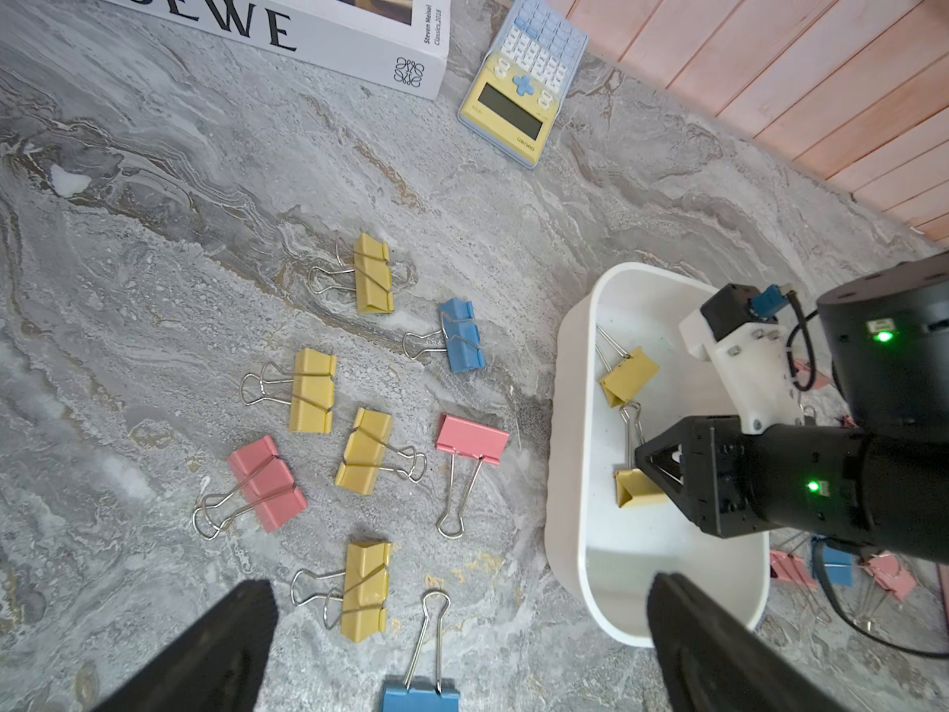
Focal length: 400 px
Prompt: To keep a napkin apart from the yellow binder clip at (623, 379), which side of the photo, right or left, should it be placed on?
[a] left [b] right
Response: a

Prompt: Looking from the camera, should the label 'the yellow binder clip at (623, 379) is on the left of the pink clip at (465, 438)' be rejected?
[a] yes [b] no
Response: a

